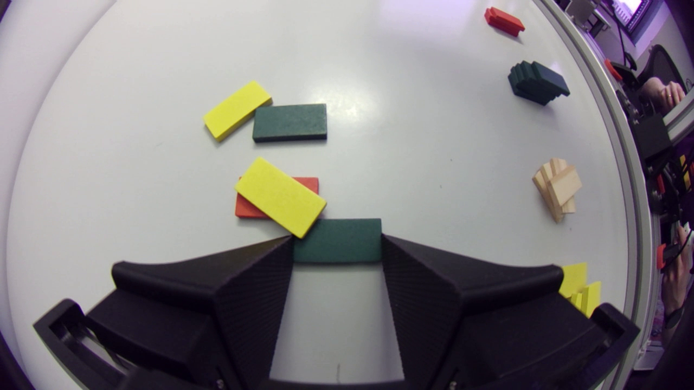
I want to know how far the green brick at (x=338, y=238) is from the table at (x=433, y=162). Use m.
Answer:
0.068 m.
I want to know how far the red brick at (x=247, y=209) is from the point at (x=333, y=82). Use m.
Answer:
0.094 m.
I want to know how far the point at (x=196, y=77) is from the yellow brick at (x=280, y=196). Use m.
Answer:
0.122 m.
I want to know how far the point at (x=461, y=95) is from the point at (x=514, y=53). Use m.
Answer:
0.118 m.
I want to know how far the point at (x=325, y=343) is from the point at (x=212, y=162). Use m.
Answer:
0.115 m.
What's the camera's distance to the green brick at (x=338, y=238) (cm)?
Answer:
12.4 cm.
